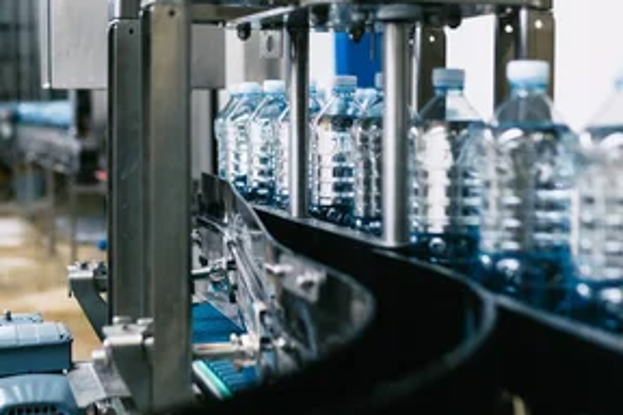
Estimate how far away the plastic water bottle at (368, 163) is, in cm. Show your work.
Edge pixels: (375, 74), (372, 235)
Real size ≈ 23.4 cm
Size in pixels = √((375 − 372)² + (235 − 74)²) = 161 px
Focal length ≈ 1100 px
Distance from the camera = focal length × real size / size in pixels = 1100 × 23.4 / 161 = 159.9 cm
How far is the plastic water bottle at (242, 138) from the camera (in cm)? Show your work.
Edge pixels: (254, 81), (238, 192)
Real size ≈ 22.5 cm
Size in pixels = √((254 − 238)² + (192 − 81)²) = 112 px
Distance from the camera = focal length × real size / size in pixels = 1100 × 22.5 / 112 = 221.0 cm
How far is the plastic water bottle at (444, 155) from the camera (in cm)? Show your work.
Edge pixels: (452, 68), (440, 261)
Real size ≈ 25.6 cm
Size in pixels = √((452 − 440)² + (261 − 68)²) = 193 px
Distance from the camera = focal length × real size / size in pixels = 1100 × 25.6 / 193 = 145.9 cm
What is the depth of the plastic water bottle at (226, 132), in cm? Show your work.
Edge pixels: (235, 85), (222, 178)
Real size ≈ 20.4 cm
Size in pixels = √((235 − 222)² + (178 − 85)²) = 94 px
Distance from the camera = focal length × real size / size in pixels = 1100 × 20.4 / 94 = 238.7 cm
